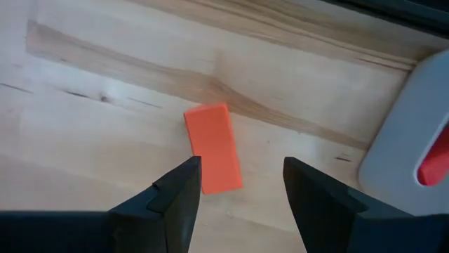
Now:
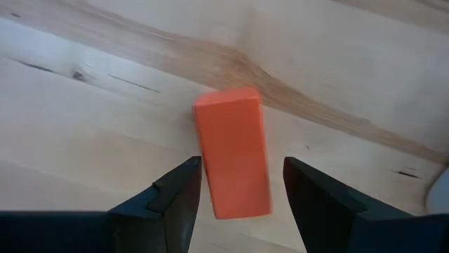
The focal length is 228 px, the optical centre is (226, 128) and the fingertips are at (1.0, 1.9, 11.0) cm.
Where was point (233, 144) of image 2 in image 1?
[212, 138]
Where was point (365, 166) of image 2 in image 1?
[312, 155]
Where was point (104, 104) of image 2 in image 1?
[122, 118]
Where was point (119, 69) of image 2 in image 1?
[133, 93]
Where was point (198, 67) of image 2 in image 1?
[187, 89]
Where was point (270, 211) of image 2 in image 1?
[241, 186]
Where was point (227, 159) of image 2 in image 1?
[209, 149]
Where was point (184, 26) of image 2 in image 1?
[176, 62]
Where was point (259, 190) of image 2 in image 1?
[232, 171]
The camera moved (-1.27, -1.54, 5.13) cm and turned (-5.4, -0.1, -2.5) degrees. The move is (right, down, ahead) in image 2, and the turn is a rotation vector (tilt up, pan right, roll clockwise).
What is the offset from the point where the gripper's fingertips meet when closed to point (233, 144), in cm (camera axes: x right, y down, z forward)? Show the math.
Same point in image 1: (212, 138)
Lens distortion: small
Without the rotation = (212, 138) rotated by (5.4, 0.1, 2.5) degrees = (212, 116)
Parallax in y = 116 - 144 = -28 px
Pixels from centre = 116 - 128 = -12 px
Depth = (focal length · move down - pixels from centre · move ahead) / parallax = (228 · (-1.54) - (-12) · 5.13) / (-28) = (-351.12 - (-61.56)) / (-28) = -289.56 / (-28) = 10.3 cm
Right of the camera = (x - centre x) · depth / focal length = (233 - 226) · 10.3 / 228 = 0.3 cm
Down from the camera = (y - centre y) · depth / focal length = (144 - 128) · 10.3 / 228 = 0.7 cm
Offset = (right, down, depth) - fingertips = (0.3, 0.7, 10.3) - (1.0, 1.9, 11.0) = (-0.7, -1.2, -0.7) cm
Between the fingers? maybe
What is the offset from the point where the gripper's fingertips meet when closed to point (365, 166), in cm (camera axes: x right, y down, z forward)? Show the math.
Same point in image 1: (312, 155)
Lens distortion: small
Without the rotation = (312, 155) rotated by (5.4, 0.1, 2.5) degrees = (311, 137)
Parallax in x = 311 - 365 = -54 px
Pixels from centre = 311 - 226 = 85 px
Depth = (focal length · move right - pixels from centre · move ahead) / parallax = (228 · (-1.27) - 85 · 5.13) / (-54) = (-289.56 - 436.05) / (-54) = -725.61 / (-54) = 13.4 cm
Right of the camera = (x - centre x) · depth / focal length = (365 - 226) · 13.4 / 228 = 8.2 cm
Down from the camera = (y - centre y) · depth / focal length = (166 - 128) · 13.4 / 228 = 2.2 cm
Offset = (right, down, depth) - fingertips = (8.2, 2.2, 13.4) - (1.0, 1.9, 11.0) = (7.2, 0.3, 2.4) cm
Between the fingers? no
